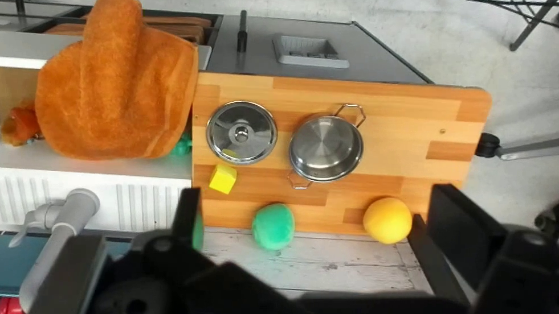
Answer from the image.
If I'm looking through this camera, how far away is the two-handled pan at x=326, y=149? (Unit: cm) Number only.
58.5

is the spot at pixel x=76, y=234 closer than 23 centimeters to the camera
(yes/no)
no

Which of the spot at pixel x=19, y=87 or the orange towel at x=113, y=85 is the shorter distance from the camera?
orange towel at x=113, y=85

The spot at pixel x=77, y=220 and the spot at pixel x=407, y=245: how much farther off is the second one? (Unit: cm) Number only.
8.9

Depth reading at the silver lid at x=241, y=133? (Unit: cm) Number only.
57.7

